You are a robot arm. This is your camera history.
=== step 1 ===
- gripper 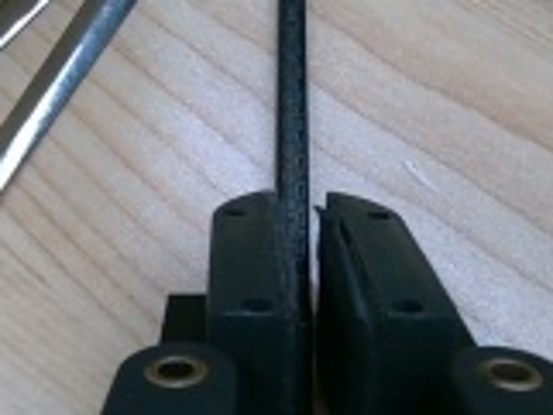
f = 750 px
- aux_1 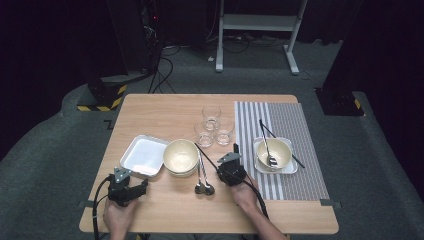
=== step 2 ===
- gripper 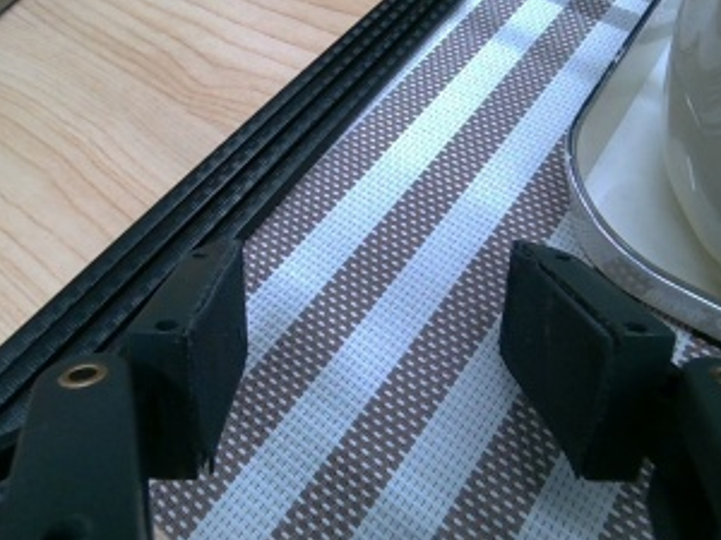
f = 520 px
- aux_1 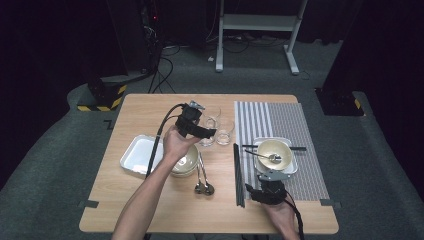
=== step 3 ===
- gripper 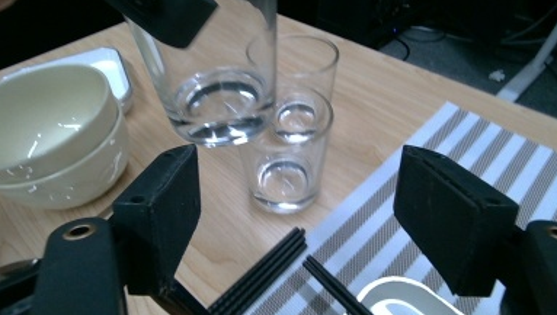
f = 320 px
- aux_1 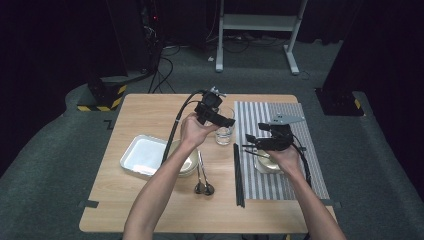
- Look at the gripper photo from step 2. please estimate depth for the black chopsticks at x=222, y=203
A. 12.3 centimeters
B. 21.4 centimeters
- A
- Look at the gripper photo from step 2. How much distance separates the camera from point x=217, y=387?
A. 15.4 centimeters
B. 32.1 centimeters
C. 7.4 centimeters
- C
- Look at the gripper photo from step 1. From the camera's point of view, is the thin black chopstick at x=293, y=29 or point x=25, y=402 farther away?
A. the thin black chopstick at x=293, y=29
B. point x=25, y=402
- A
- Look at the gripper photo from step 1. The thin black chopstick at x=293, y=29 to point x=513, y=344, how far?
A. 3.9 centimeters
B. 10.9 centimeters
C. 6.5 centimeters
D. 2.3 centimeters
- C
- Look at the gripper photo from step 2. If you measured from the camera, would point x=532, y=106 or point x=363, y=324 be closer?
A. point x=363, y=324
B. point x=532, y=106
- A
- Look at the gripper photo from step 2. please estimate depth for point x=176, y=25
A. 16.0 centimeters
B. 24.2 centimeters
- A
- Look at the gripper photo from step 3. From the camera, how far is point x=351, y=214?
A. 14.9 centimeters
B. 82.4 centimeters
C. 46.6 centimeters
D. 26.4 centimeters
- D
